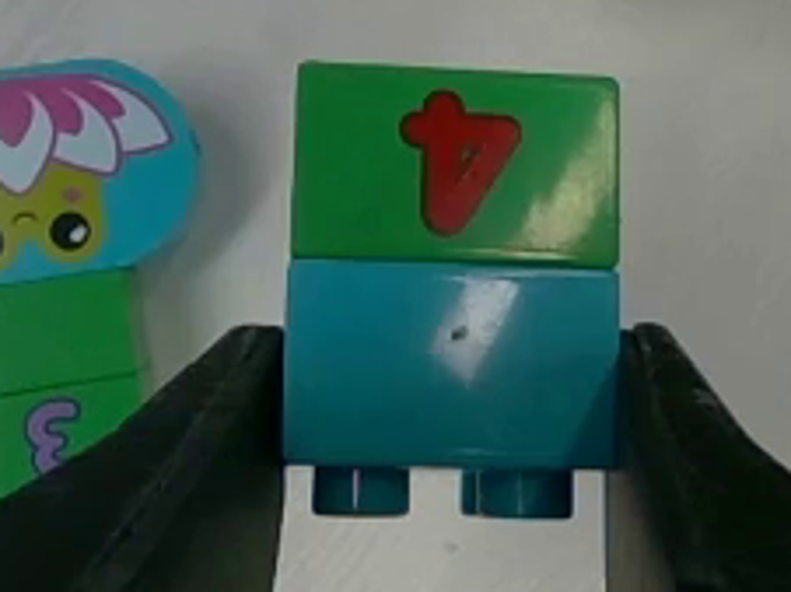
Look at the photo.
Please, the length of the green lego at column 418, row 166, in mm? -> The estimate for the length of the green lego at column 418, row 166 is 31 millimeters.
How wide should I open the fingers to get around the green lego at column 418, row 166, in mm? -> The width across the green lego at column 418, row 166 works out to 18 millimeters.
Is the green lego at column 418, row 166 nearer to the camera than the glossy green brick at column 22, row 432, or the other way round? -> The glossy green brick at column 22, row 432 and the green lego at column 418, row 166 differ in depth, and the closer of them is the green lego.
